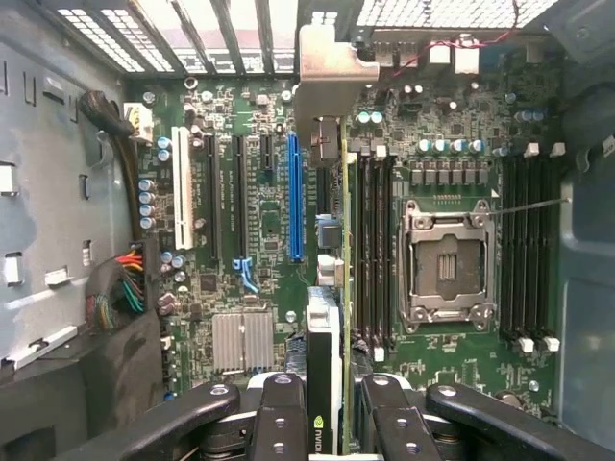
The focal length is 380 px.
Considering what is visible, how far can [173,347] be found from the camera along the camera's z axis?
28.6cm

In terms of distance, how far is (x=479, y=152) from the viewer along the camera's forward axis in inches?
11.33

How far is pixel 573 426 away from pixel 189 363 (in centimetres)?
29.8

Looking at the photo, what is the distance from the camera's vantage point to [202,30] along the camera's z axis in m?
0.206

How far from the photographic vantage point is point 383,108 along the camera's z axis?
0.283m

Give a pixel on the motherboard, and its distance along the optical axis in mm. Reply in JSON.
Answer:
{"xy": [250, 279], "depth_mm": 284}

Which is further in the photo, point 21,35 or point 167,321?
point 167,321

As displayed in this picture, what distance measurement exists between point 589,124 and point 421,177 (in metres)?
0.120

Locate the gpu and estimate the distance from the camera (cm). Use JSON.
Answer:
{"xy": [324, 351], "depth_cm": 12.4}

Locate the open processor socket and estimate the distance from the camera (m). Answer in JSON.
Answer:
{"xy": [447, 264], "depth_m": 0.291}

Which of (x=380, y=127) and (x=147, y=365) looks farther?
(x=380, y=127)

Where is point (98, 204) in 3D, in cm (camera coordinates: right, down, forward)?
(-13.0, -1.9, 23.5)

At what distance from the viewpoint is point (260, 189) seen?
28.2 cm

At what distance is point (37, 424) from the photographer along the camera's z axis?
0.500 feet

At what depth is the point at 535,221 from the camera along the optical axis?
0.956 ft

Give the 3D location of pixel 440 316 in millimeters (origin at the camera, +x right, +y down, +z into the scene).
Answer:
(103, 63, 290)

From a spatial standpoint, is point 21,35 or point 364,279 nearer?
point 21,35

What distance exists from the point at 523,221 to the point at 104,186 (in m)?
0.302

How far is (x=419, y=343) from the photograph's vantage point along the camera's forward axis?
296 millimetres

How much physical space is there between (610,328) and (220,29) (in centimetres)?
31.1
